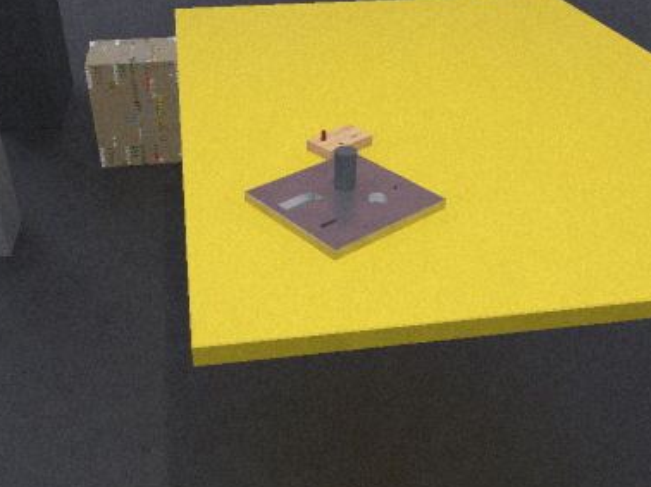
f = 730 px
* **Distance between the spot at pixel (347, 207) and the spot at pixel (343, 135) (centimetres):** 22.2
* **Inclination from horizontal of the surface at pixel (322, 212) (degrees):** 0
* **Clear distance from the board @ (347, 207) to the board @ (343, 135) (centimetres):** 1.6
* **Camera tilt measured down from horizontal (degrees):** 33
